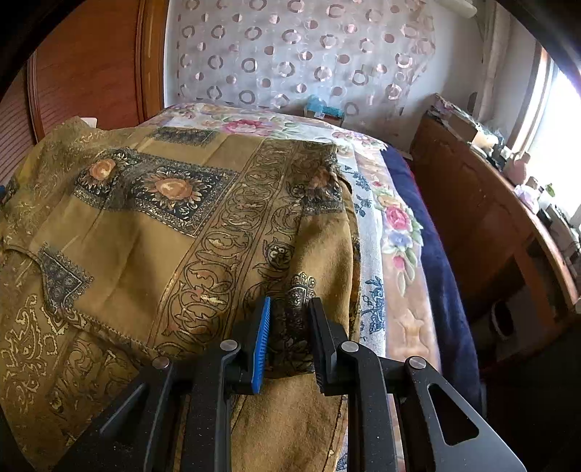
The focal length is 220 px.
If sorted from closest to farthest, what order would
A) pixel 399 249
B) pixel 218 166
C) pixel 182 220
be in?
pixel 182 220 < pixel 218 166 < pixel 399 249

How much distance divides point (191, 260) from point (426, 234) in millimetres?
832

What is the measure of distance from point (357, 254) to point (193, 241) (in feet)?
0.445

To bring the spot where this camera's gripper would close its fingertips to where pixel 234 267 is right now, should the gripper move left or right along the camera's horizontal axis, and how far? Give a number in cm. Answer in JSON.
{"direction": "left", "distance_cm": 4.1}

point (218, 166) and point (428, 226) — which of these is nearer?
point (218, 166)

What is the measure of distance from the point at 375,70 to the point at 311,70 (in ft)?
1.737

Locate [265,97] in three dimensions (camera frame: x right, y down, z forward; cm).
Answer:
(-19.6, -129.2, 161.6)

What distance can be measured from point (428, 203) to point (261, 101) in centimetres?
159.6

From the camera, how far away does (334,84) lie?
1.477m

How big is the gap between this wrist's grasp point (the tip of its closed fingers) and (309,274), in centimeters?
2.6

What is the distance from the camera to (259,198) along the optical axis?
21.2cm

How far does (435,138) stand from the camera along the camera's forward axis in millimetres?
1334

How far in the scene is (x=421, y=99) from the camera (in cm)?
139.7

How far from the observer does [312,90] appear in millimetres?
1543

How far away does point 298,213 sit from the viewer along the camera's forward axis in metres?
0.203

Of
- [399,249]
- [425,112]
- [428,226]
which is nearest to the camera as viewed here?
[399,249]

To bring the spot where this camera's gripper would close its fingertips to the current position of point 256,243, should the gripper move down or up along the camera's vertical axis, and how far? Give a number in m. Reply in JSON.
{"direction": "up", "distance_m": 0.040}

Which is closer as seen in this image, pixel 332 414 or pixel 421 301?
pixel 332 414

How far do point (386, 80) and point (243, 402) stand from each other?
2.089m

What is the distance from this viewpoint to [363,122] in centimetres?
167.3

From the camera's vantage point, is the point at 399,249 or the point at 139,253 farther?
the point at 399,249

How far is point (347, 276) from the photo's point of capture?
15.3cm

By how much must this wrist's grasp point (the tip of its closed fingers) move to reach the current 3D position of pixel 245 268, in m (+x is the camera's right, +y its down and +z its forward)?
(-0.033, -0.021, 0.033)

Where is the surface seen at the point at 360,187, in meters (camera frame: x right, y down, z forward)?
(0.093, -0.078, 0.275)

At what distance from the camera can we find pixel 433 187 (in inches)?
53.61

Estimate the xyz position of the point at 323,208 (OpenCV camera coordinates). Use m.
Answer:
(0.032, -0.036, 0.204)

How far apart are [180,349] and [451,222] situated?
4.963 feet
